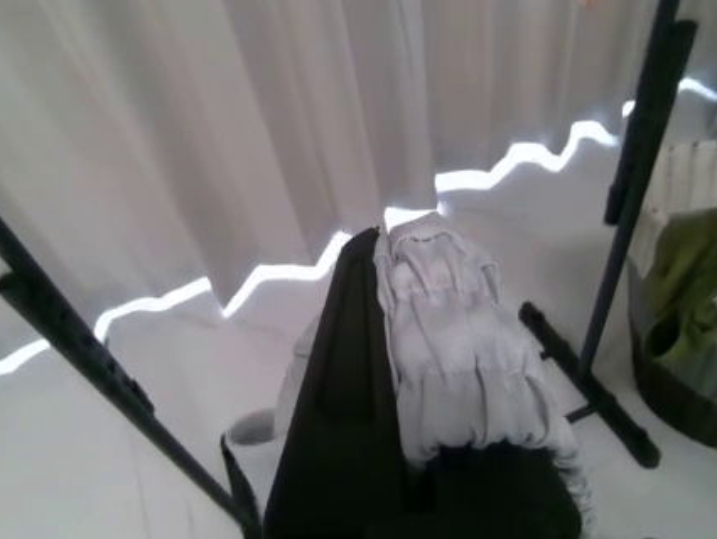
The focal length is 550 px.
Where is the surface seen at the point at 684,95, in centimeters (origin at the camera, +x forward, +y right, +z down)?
(169.7, 98.1, -52.6)

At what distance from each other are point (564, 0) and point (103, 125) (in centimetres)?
108.1

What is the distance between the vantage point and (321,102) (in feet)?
4.027

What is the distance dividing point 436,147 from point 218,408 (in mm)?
854

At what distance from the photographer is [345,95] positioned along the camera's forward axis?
48.30 inches

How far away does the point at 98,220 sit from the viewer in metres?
1.197

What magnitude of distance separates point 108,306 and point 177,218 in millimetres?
331

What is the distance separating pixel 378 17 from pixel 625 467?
1006 millimetres

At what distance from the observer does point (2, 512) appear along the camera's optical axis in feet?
3.783

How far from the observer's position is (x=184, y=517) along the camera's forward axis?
1098 mm

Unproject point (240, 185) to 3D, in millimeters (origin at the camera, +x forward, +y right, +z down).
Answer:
(1302, -285, -199)

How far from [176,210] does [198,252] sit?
0.140 m

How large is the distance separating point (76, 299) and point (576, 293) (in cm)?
120.5

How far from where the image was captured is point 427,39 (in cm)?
124.4

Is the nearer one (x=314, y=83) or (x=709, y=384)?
(x=709, y=384)

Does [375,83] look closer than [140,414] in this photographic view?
No

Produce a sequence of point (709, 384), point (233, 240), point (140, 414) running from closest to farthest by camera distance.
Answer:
point (140, 414) < point (709, 384) < point (233, 240)

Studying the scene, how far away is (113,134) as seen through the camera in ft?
3.546

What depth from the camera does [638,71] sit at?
1.543 m

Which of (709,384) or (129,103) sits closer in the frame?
(709,384)

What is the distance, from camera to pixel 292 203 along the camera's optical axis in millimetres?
1375

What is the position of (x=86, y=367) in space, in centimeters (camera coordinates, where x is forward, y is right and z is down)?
(58.3, -29.5, 10.6)

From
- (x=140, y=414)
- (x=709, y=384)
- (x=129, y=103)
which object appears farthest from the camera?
(x=129, y=103)
